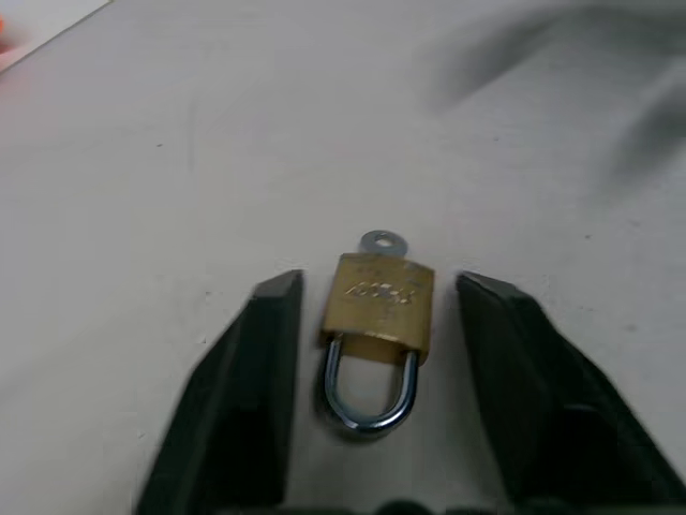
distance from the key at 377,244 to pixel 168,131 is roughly 9.1 cm
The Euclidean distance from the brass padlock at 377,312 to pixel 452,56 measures 14.8 cm.
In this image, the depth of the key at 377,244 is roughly 11.6 cm.
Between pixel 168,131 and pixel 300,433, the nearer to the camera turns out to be pixel 300,433.
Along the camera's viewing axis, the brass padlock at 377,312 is 9.1 cm out.
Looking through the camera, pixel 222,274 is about 11.0 cm away.
